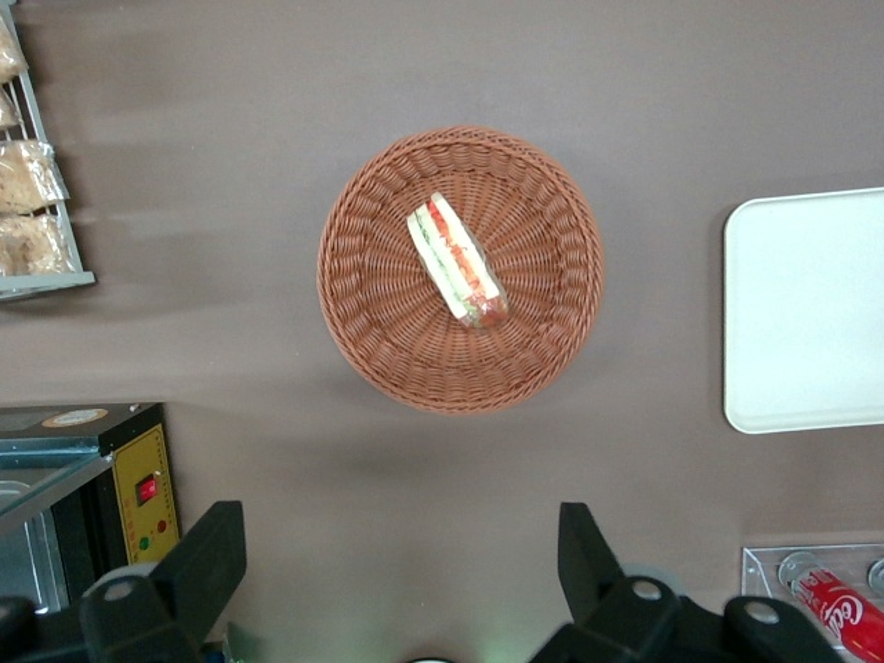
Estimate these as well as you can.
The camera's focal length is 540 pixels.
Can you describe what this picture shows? A wrapped sandwich sits in a round wicker basket on a grey surface, with a pale tray to the right, wrapped food on a rack and a black and yellow machine to the left, a red Coca-Cola bottle at the lower right, and black gripper parts along the bottom.
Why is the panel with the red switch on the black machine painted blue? The panel with the red switch is yellow, not blue.
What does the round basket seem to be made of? Woven brown wicker
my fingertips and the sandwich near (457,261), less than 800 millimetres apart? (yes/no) Yes
